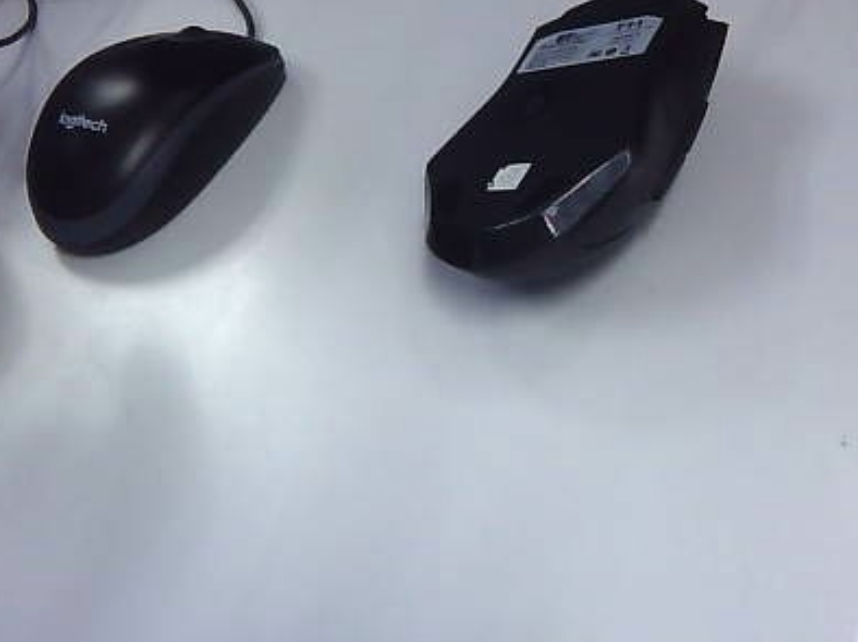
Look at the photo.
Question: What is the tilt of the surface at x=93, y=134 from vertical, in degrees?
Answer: 71

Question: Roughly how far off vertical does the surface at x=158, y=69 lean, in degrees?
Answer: 77

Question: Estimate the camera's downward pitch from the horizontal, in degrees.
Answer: 50

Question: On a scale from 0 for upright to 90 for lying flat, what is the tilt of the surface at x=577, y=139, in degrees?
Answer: 71

